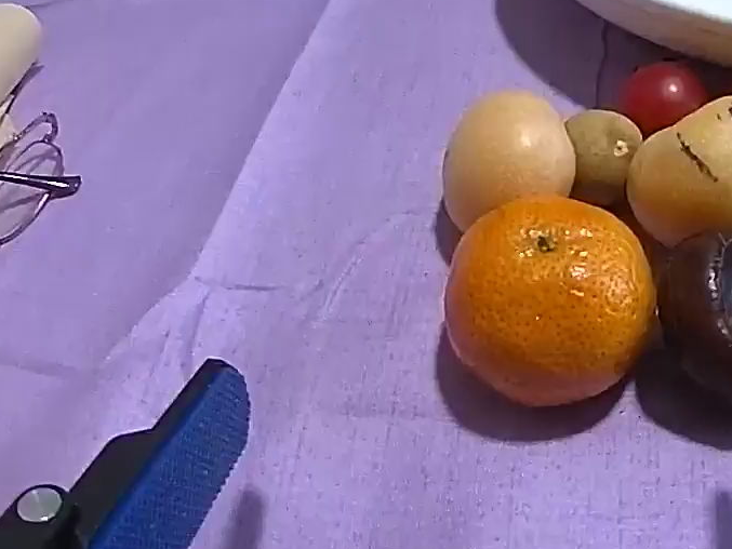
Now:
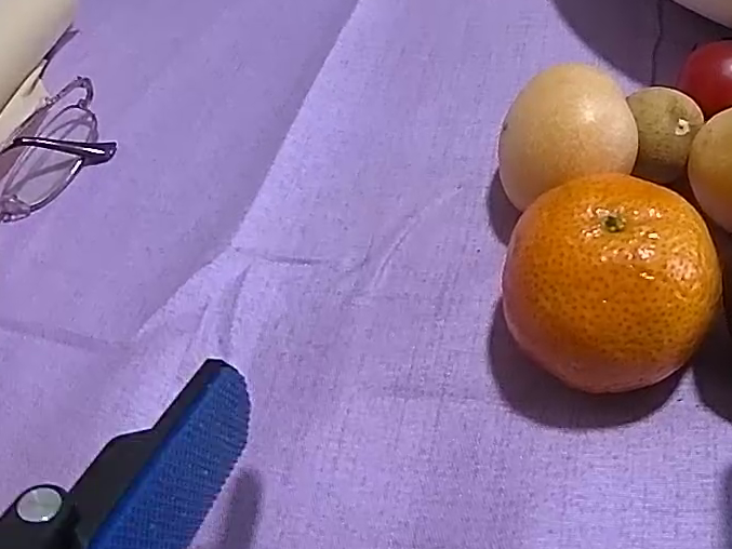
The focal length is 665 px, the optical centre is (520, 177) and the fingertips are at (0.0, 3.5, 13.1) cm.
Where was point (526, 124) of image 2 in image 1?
[465, 151]
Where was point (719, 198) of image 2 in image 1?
[655, 215]
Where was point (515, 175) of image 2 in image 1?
[457, 200]
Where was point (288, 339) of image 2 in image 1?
[246, 362]
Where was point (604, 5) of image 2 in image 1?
[551, 30]
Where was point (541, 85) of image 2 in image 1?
[480, 113]
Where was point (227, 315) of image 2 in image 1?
[188, 340]
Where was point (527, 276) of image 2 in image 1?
[464, 296]
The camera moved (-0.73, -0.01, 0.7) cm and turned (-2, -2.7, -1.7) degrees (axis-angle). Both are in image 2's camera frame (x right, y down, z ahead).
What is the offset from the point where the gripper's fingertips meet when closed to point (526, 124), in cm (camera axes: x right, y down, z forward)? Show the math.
Match in image 1: (465, 151)
Lens distortion: small
Corrected for the turn = (465, 151) rotated by (2, 2.7, 1.7) degrees = (498, 127)
Parallax in x = 498 - 526 = -28 px
Pixels from centre = 498 - 520 = -22 px
Depth = (focal length * move right - pixels from centre * move ahead) / parallax = (665 * (-0.73) - (-22) * 0.7) / (-28) = (-485.45 - (-15.4)) / (-28) = -470.05 / (-28) = 16.8 cm
Right of the camera = (x - centre x) * depth / focal length = (526 - 520) * 16.8 / 665 = 0.2 cm
Down from the camera = (y - centre y) * depth / focal length = (124 - 177) * 16.8 / 665 = -1.3 cm
From the fingertips = (right, down, depth) - fingertips = (0.2, -1.3, 16.8) - (0.0, 3.5, 13.1) = (0.2, -4.8, 3.7) cm
Between the fingers? no
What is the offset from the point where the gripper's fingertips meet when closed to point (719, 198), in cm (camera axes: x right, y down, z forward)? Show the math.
Match in image 1: (655, 215)
Lens distortion: too large to triangulate
Depth: about 16.2 cm
Right of the camera: about 5.0 cm
Down from the camera: about 0.5 cm
From the fingertips = (right, down, depth) - fingertips = (5.0, 0.5, 16.2) - (0.0, 3.5, 13.1) = (5.0, -3.0, 3.1) cm
Between the fingers? no
